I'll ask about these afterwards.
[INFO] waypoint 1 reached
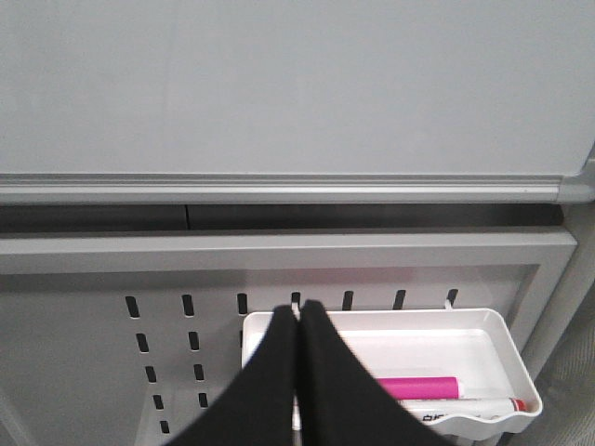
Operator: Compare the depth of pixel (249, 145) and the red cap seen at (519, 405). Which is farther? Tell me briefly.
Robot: The red cap seen at (519, 405), by depth.
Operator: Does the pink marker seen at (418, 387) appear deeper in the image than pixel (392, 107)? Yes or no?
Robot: Yes.
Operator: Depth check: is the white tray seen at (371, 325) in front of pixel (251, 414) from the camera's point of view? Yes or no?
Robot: No.
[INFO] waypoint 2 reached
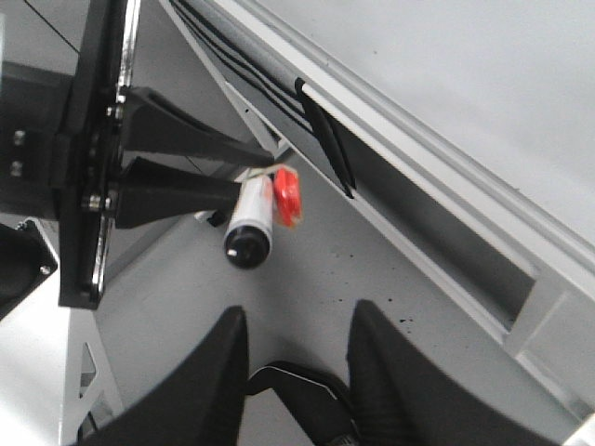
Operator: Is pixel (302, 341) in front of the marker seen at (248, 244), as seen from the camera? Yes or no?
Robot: No.
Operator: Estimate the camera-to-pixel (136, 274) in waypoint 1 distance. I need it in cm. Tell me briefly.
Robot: Its depth is about 31.1 cm.
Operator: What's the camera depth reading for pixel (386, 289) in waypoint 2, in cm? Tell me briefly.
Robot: Maybe 107.5 cm.
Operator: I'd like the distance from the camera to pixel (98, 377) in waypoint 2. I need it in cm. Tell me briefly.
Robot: Its depth is about 49.6 cm.
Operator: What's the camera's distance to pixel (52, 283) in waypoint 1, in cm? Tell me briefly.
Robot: It's about 31.0 cm away.
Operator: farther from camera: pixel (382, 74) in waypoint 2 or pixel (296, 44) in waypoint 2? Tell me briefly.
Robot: Pixel (296, 44) in waypoint 2 is deeper.
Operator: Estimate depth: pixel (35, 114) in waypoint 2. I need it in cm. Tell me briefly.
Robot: Looks like 17.5 cm.
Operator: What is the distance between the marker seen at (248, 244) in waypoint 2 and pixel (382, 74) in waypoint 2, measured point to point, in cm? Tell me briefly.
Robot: My estimate is 19.6 cm.
